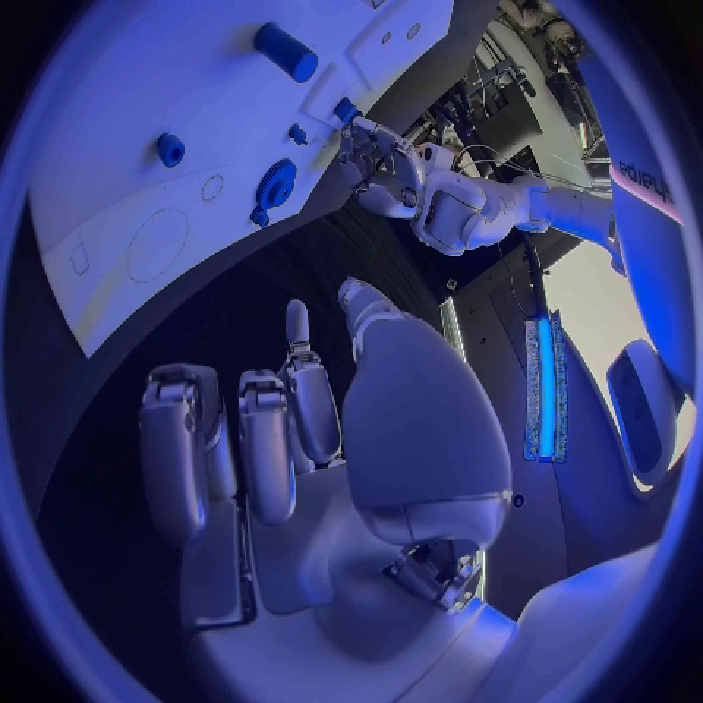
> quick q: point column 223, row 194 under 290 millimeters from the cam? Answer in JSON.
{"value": true}
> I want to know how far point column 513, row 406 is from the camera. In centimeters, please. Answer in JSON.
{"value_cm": 119.3}
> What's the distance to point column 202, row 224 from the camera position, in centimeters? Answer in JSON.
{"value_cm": 15.0}
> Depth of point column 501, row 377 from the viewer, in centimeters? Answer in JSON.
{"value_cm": 137.7}
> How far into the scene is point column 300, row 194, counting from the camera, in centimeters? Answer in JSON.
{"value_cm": 30.7}
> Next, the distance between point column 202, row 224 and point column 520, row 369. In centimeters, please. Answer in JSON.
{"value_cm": 197.2}
